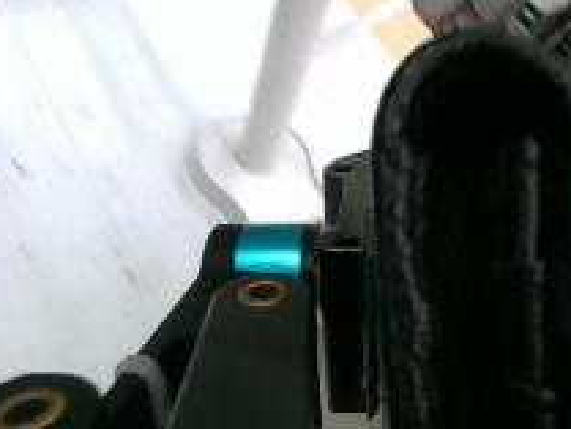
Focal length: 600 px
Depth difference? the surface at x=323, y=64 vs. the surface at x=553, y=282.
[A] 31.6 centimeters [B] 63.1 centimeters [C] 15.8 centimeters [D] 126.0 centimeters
A
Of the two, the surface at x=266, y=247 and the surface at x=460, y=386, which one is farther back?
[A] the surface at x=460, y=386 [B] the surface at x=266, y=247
B
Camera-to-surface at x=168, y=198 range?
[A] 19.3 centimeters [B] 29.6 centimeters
B
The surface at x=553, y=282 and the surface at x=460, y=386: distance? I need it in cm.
1.6 centimeters
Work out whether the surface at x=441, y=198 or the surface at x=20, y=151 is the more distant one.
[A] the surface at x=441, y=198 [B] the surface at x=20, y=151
B
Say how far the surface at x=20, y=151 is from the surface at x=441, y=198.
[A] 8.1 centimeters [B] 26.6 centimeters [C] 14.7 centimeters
B
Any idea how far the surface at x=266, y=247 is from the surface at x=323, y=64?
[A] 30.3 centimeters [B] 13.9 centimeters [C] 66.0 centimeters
A
